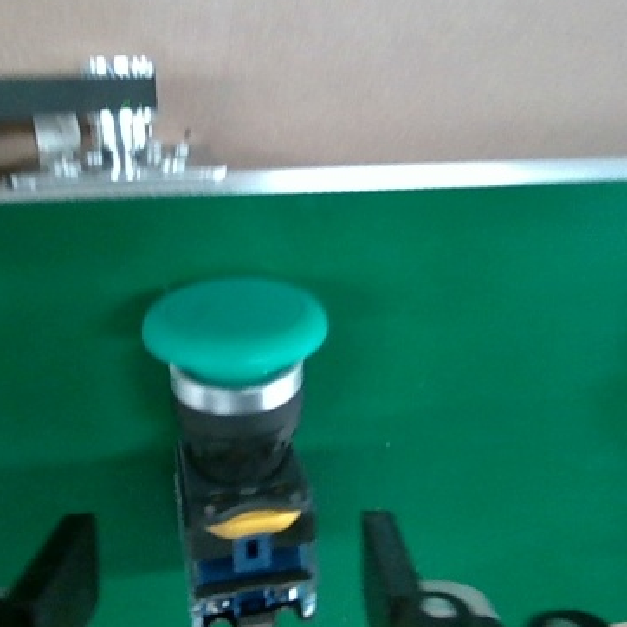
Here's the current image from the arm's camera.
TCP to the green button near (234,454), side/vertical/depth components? right by 0.2 centimeters, up by 2.8 centimeters, back by 1.5 centimeters
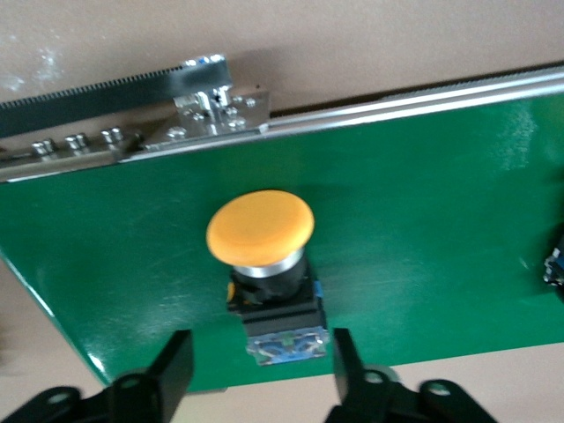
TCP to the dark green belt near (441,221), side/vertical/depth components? right by 7.8 centimeters, up by 6.1 centimeters, back by 1.1 centimeters
